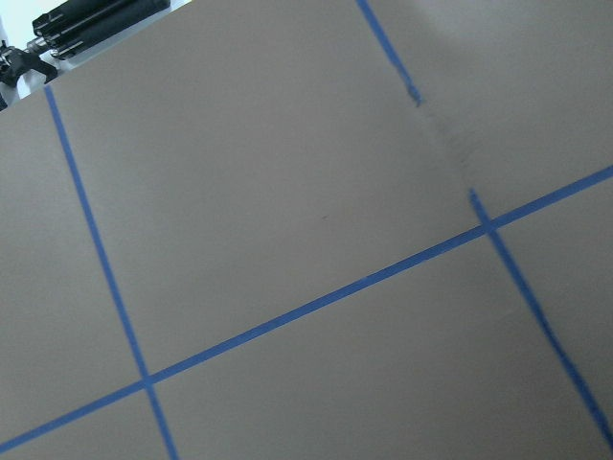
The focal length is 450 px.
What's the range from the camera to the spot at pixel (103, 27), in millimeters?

Around 647 mm

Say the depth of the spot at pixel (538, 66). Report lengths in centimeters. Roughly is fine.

Around 45 cm

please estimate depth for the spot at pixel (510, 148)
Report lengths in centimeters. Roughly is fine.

Around 44 cm

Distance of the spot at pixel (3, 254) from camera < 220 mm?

Nope

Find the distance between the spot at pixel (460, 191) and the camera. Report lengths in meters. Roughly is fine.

Around 0.45 m

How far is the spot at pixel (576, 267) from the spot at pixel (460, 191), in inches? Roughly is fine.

Around 5 in

